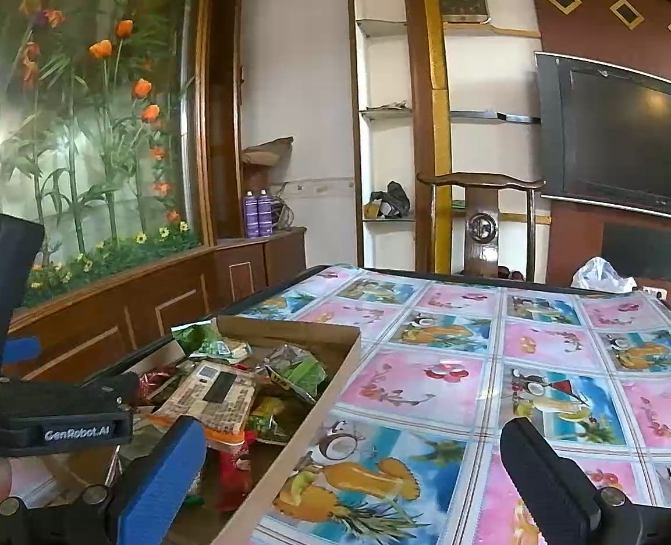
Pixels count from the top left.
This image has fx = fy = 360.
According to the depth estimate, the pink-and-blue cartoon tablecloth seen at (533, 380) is 32.7 cm from the camera.
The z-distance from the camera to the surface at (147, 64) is 111.5 cm.
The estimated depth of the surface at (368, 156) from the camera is 164.3 cm.
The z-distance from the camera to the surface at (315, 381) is 28.6 cm.
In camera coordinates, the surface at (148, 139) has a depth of 122.0 cm.
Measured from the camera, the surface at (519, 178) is 149.5 cm away.
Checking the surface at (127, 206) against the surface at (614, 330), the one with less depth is the surface at (614, 330).
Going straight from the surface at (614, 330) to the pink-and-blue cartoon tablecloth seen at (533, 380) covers 23.3 cm.
